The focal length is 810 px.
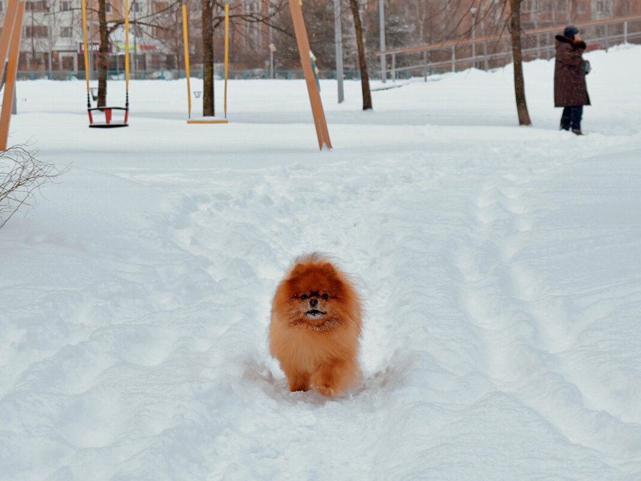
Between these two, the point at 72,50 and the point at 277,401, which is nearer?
the point at 277,401

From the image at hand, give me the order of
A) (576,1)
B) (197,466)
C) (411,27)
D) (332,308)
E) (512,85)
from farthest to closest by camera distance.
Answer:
1. (411,27)
2. (576,1)
3. (512,85)
4. (332,308)
5. (197,466)

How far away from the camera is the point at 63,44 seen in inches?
2821

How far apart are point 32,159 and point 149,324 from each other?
2396mm

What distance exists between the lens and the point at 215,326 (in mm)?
5282

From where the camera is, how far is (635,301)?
16.7 feet

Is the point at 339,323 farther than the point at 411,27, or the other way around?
the point at 411,27

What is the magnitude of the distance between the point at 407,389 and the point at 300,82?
41.5m

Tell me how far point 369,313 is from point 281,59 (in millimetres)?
58764

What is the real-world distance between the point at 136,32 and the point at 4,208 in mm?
19855

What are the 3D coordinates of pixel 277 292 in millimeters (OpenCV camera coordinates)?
(-226, 272, 4236)

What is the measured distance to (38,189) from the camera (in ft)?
27.7

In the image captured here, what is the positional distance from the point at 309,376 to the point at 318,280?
0.59m

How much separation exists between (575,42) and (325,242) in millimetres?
10527

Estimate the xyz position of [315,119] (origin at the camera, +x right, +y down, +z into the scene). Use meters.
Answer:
(-0.09, -2.03, 13.67)

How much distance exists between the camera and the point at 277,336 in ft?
13.8

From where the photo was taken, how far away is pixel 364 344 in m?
5.13

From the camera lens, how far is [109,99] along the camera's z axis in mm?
34815

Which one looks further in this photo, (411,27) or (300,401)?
(411,27)

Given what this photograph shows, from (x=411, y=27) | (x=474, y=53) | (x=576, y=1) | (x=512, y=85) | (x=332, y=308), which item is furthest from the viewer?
(x=411, y=27)

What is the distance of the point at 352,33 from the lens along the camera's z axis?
66734 mm

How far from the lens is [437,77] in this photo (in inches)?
1479

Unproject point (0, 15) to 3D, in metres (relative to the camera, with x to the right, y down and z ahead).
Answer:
(-21.59, -15.17, 54.75)
